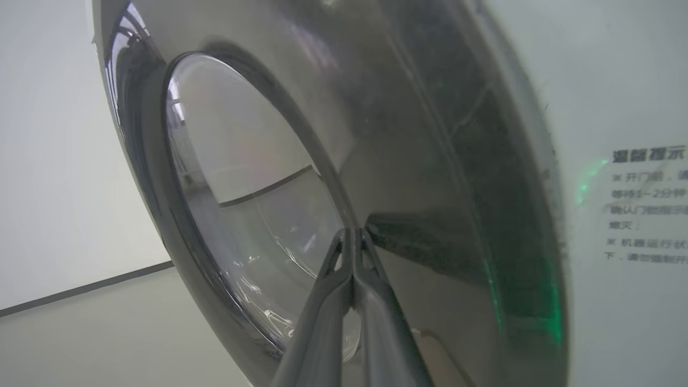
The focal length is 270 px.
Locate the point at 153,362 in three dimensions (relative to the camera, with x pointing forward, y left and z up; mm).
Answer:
(744, 549, -497)

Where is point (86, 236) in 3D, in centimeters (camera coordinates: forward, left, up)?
(131.0, 131.6, -23.2)

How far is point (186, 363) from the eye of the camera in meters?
0.714

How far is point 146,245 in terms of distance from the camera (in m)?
1.401

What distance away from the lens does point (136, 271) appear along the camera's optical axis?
1.382 m

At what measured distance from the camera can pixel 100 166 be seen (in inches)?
50.21

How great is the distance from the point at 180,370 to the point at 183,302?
37.4 centimetres

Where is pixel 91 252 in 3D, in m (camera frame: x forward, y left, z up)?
(1.330, 1.309, -0.317)

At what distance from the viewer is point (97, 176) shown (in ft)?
4.205

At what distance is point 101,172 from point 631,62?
1.770m

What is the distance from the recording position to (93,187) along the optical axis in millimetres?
1284

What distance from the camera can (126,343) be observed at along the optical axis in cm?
86.0

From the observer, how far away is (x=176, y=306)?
3.277 ft

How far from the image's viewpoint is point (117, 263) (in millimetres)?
1377
